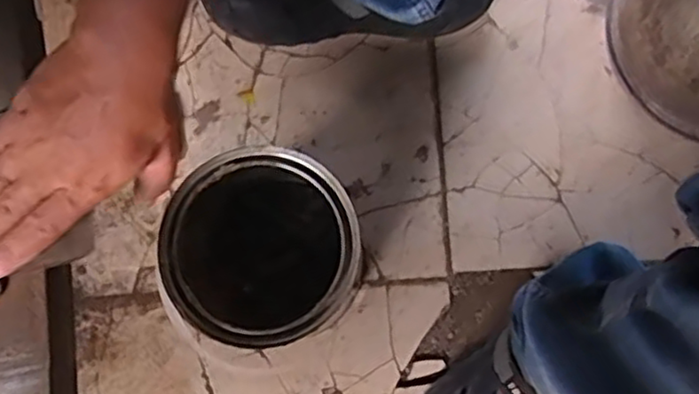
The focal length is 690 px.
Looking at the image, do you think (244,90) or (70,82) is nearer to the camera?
(70,82)

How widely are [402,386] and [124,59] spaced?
419 mm

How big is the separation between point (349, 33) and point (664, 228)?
0.361 m

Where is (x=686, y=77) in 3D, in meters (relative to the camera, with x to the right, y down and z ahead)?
(0.292, -0.103, 0.601)

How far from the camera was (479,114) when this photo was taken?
2.244ft

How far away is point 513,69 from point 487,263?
194 mm

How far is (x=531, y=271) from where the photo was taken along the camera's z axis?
661mm

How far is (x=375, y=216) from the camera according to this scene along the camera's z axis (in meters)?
0.676

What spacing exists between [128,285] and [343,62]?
308 mm

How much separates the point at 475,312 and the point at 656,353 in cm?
34.5

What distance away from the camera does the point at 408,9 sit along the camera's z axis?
58.3 cm

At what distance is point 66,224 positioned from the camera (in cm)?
41.7

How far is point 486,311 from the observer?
0.664 m

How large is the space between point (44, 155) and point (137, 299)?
29.9cm

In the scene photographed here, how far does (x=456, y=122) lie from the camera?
68.4 centimetres

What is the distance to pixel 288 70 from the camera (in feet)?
2.323

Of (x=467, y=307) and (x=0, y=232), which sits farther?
(x=467, y=307)

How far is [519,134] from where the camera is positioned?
2.229 feet

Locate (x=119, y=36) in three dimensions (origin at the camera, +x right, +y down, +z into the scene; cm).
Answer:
(-12.0, -8.4, 36.3)

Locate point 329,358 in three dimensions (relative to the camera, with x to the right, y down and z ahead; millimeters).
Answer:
(-19, 155, 662)

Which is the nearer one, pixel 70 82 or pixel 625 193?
pixel 70 82
